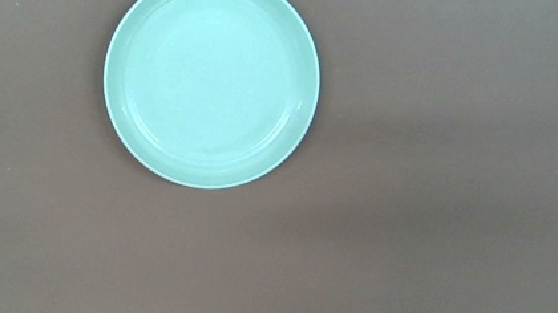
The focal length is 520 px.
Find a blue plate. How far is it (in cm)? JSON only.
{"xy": [211, 68], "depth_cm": 48.7}
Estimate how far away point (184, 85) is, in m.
0.49
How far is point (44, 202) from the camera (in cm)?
53.2
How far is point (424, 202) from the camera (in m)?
0.55
